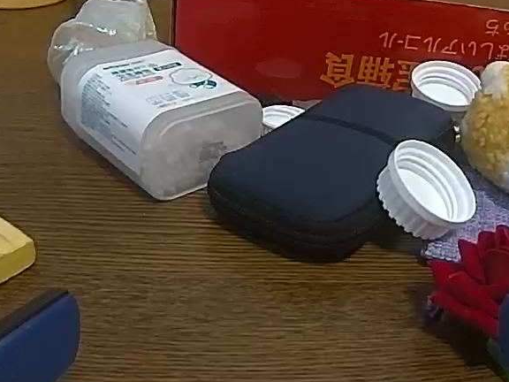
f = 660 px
[request] Should someone behind the camera, looking the same way, grab the white lid with their left or right hand to avoid reaching across their body?
[reply] Right
[request] Would the left-right distance between the white lid and the navy pouch start shrinking if the white lid rolled toward the left of the picture?
[reply] Yes
[request] In photo terms, if a rope tied to the red cardboard box at pixel (383, 55) is pulled leftwards, does the red cardboard box at pixel (383, 55) move away from the centre or toward the centre?
[reply] Toward the centre
